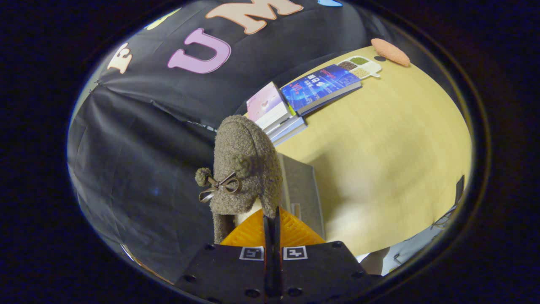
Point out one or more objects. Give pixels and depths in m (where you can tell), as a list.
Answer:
- grey box (301, 190): 0.276 m
- small bow (221, 185)

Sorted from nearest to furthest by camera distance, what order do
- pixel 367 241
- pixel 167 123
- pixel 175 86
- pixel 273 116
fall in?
pixel 367 241, pixel 273 116, pixel 175 86, pixel 167 123

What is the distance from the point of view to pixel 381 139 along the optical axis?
27.7 centimetres

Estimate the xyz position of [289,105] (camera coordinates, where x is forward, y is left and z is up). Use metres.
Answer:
(0.426, -0.055, 0.198)

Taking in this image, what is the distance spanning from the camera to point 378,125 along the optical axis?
288mm

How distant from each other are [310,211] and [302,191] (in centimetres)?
5.7

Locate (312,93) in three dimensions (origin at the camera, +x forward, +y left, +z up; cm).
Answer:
(38.6, -12.7, 23.5)

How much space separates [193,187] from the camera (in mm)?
692

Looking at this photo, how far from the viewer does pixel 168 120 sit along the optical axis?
658 millimetres

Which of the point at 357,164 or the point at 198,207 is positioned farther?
the point at 198,207

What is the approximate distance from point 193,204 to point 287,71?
101.2 cm

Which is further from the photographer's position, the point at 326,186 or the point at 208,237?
the point at 208,237

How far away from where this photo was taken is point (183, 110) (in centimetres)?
71.9

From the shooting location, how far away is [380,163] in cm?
26.8

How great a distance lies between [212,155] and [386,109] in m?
0.962

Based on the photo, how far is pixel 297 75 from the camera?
25.67 inches

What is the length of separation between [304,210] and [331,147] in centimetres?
22.0

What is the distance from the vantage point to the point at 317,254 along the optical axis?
0.189ft
